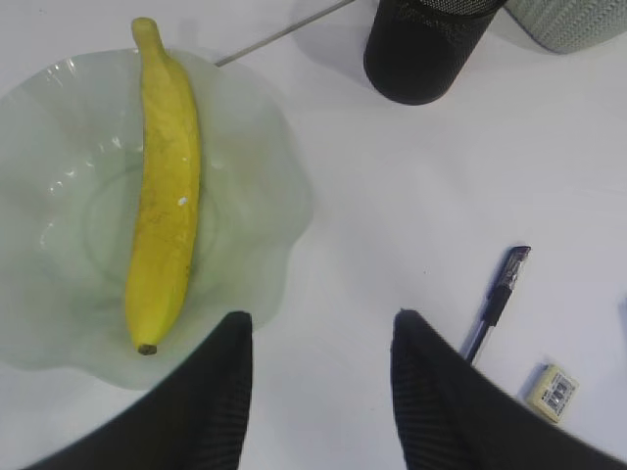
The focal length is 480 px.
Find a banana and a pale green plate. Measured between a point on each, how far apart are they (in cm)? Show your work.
Banana: at (167, 222), depth ≈ 30.1 cm
Pale green plate: at (71, 122), depth ≈ 32.7 cm
Gap in the image plane ≈ 9.8 cm
Depth gap = 32.7 - 30.1 = 2.6 cm
Distance = √(gap in the image plane² + depth gap²) = √(9.8² + 2.6²) = 10.1 cm
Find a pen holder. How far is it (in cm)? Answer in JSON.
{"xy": [423, 39], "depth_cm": 32.7}
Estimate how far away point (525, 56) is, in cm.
42.7
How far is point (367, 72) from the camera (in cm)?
39.9
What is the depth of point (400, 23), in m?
0.326
